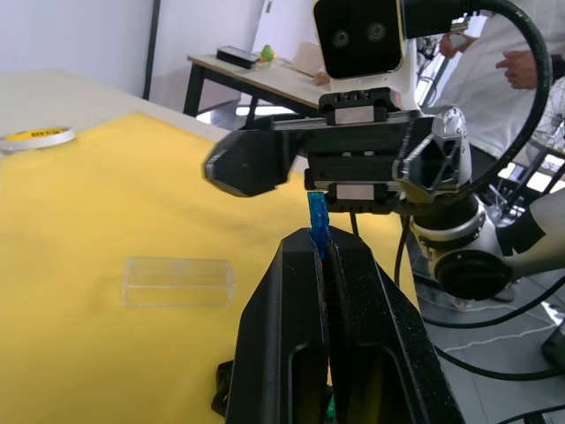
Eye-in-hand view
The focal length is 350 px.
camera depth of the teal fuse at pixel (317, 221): 9.0 cm
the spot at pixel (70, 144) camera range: 47.0 cm
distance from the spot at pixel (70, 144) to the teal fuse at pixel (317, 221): 49.4 cm
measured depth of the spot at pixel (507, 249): 31.7 cm
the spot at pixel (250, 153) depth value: 15.2 cm
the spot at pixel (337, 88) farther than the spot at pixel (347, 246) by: 9.8 cm
